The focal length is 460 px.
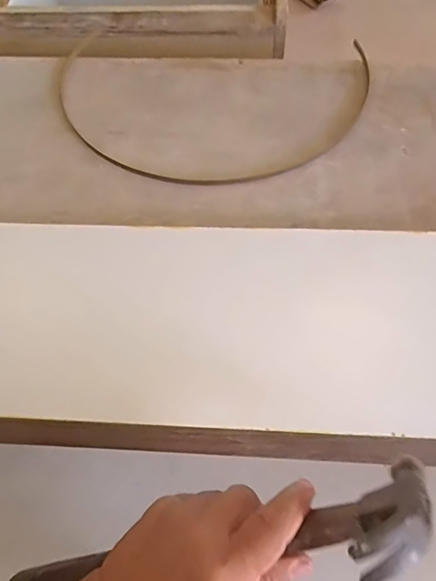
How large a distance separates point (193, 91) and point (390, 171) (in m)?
0.282

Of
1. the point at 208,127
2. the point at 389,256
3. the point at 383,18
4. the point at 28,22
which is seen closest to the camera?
the point at 389,256

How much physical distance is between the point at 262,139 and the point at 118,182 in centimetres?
18.8

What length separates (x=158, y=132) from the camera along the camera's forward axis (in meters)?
0.590

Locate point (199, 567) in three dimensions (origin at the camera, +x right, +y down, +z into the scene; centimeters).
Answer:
(-1.0, 15.2, 25.3)

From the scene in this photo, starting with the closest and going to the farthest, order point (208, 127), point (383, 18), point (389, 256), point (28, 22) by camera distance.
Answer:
1. point (389, 256)
2. point (208, 127)
3. point (28, 22)
4. point (383, 18)

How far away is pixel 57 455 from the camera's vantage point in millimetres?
1375

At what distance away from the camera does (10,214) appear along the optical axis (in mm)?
544

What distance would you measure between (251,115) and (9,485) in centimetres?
126.8

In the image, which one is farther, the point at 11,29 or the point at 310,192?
the point at 11,29

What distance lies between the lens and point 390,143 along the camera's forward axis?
0.570 meters

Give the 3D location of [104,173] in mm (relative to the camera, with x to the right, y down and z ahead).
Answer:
(-139, -144, 566)

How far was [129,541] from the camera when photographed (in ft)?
0.986

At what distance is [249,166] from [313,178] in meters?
0.078

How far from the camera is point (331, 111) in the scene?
600mm

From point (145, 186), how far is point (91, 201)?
6.7 centimetres

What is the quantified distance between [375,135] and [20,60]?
505mm

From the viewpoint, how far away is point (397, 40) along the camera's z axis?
3.701 feet

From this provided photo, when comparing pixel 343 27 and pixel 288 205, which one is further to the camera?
pixel 343 27

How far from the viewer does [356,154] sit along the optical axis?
56.5 cm

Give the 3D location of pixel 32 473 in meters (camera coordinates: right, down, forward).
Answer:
(-0.544, 0.538, 1.361)

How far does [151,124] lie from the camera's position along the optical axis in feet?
1.958
